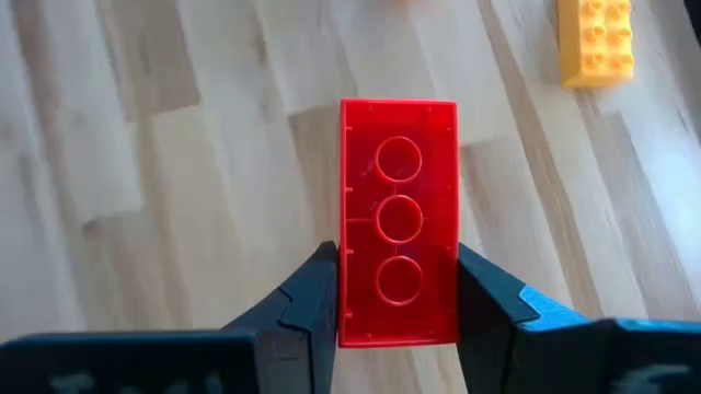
For the red held block, the width is 30 mm.
Based on the photo, the length of the red held block is estimated at 63 mm.
